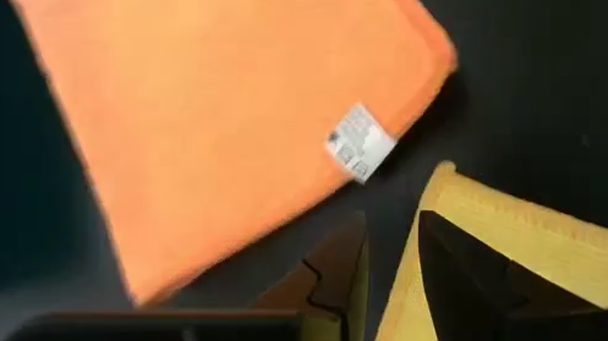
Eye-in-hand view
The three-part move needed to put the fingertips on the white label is 0.01m left, 0.01m up and 0.04m forward.
